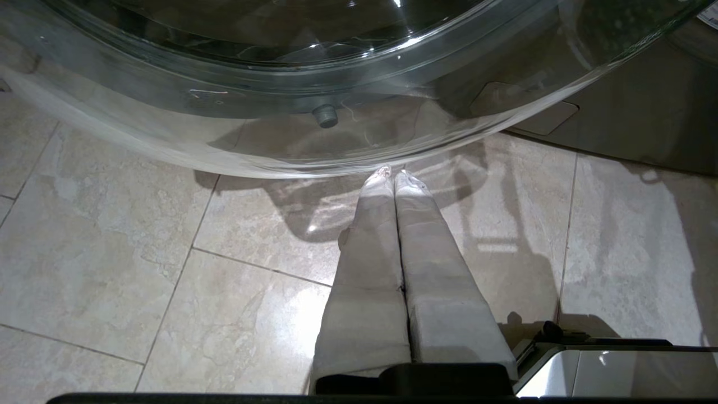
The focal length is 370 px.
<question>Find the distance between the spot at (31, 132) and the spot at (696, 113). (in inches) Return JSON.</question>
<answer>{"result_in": 46}</answer>
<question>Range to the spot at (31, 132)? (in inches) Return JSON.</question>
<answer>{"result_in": 29}</answer>
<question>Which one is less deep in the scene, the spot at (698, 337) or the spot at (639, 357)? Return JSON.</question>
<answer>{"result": "spot at (639, 357)"}</answer>
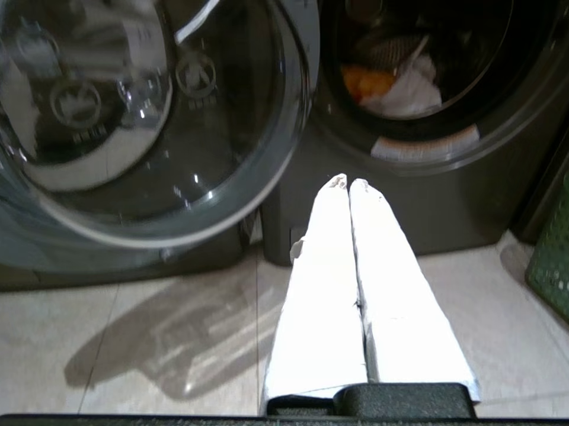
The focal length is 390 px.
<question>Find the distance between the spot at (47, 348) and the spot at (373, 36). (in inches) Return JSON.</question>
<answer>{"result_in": 46}</answer>
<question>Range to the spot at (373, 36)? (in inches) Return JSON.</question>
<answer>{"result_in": 45}</answer>
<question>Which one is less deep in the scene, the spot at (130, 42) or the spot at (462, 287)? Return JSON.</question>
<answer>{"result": "spot at (130, 42)"}</answer>
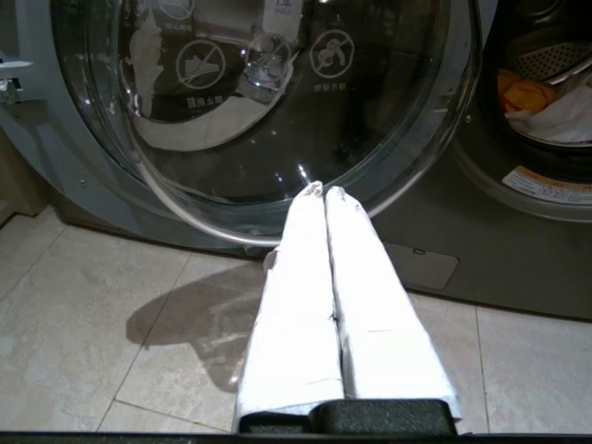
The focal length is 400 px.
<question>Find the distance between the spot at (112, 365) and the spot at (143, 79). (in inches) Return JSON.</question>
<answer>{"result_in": 23}</answer>
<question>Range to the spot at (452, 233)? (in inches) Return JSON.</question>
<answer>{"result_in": 31}</answer>
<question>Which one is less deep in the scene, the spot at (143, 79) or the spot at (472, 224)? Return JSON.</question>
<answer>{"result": "spot at (143, 79)"}</answer>
